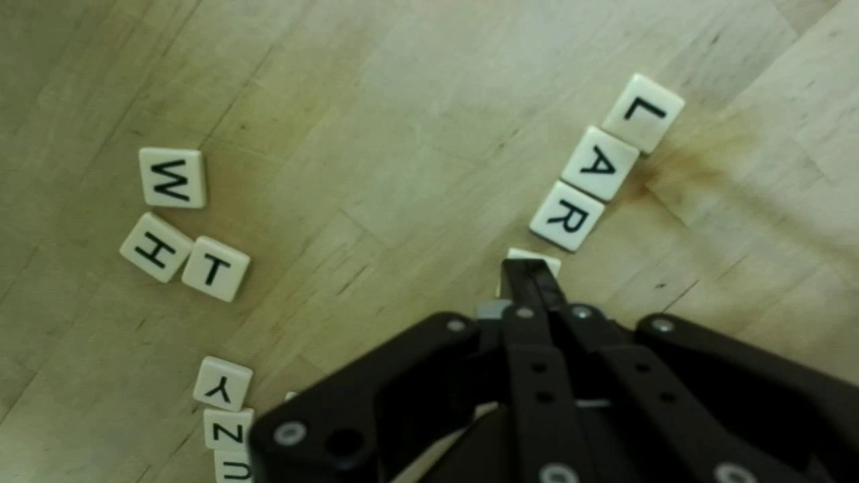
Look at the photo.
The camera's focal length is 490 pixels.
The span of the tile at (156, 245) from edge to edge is 1.9 cm.
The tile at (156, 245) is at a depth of 16.7 cm.
